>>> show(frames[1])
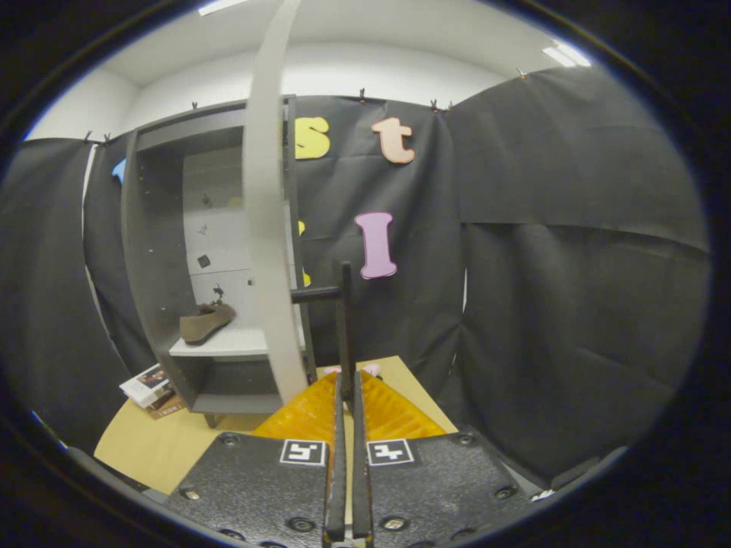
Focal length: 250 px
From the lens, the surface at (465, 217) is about 111.2 centimetres away.
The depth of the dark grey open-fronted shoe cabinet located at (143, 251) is 39.4 centimetres.
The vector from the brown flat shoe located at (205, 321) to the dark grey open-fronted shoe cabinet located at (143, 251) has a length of 25.7 centimetres.
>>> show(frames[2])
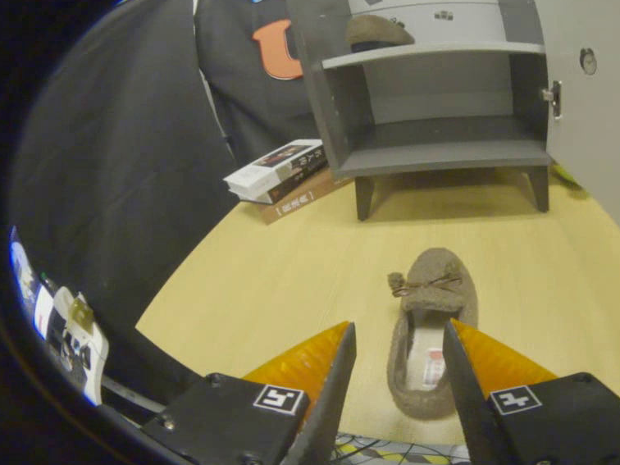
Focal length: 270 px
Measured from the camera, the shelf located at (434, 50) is 24.4 centimetres away.
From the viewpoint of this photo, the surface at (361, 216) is 50.1 centimetres away.
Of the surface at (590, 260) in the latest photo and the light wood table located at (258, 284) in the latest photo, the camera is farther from the light wood table located at (258, 284) in the latest photo.
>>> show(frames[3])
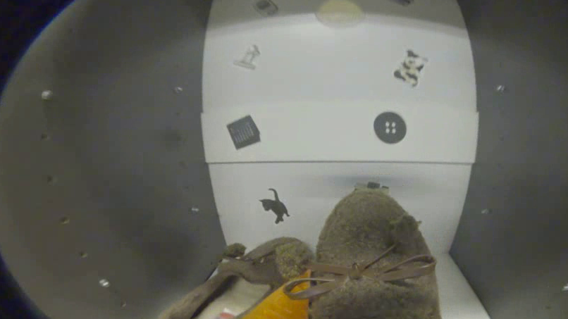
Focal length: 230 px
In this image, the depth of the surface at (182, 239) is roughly 22.7 centimetres.
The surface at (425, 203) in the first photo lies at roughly 110.8 centimetres from the camera.
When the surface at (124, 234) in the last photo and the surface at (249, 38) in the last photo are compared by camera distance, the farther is the surface at (249, 38) in the last photo.
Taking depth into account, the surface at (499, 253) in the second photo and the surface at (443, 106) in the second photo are 41.0 centimetres apart.
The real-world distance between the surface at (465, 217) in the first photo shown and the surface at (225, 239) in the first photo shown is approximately 102.7 centimetres.
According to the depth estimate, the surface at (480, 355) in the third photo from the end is 108.0 centimetres from the camera.
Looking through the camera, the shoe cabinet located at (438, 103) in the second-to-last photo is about 49.2 centimetres away.
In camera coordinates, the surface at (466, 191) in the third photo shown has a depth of 22.5 centimetres.
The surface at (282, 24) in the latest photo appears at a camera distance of 24.8 centimetres.
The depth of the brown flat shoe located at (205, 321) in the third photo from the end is 52.2 centimetres.
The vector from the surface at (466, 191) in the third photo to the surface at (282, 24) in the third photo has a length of 34.0 centimetres.
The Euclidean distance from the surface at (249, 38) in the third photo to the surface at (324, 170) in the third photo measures 21.8 centimetres.
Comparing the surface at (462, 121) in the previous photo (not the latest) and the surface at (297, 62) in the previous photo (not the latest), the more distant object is the surface at (297, 62) in the previous photo (not the latest).
